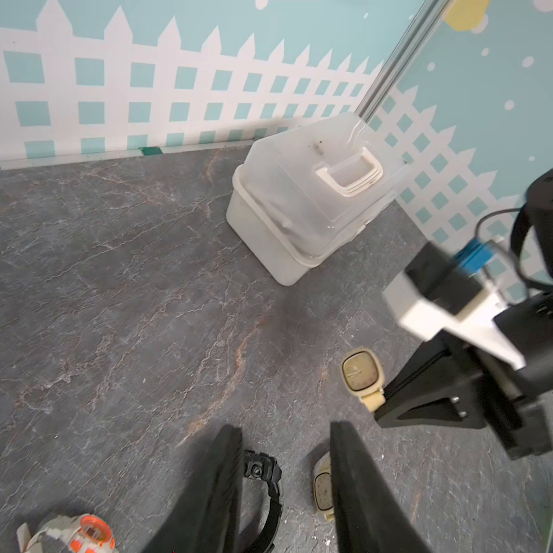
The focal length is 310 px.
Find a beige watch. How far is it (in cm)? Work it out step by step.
Location: (362, 367)
Opposite edges: (348, 389), (382, 369)
Apparent size = sqrt((382 - 348)**2 + (389 - 369)**2) = 39 px
Actual size ~ 3.3 cm
Depth = focal length * actual size / apparent size = 310 * 3.3 / 39 = 26.2 cm
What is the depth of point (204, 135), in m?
0.54
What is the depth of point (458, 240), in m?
0.73
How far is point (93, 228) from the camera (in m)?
0.36
